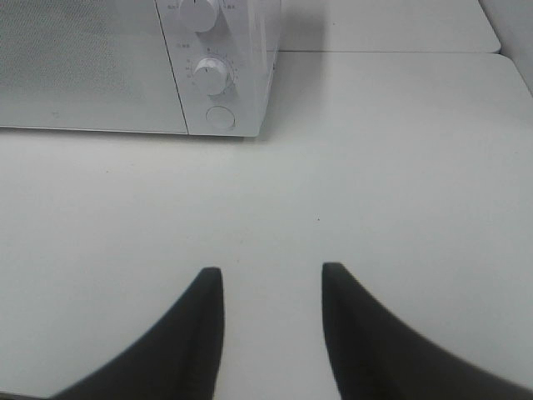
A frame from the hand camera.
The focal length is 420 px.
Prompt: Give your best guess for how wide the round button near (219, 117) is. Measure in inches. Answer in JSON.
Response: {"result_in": 1.3}

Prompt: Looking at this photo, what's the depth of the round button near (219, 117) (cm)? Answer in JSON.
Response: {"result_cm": 50.8}

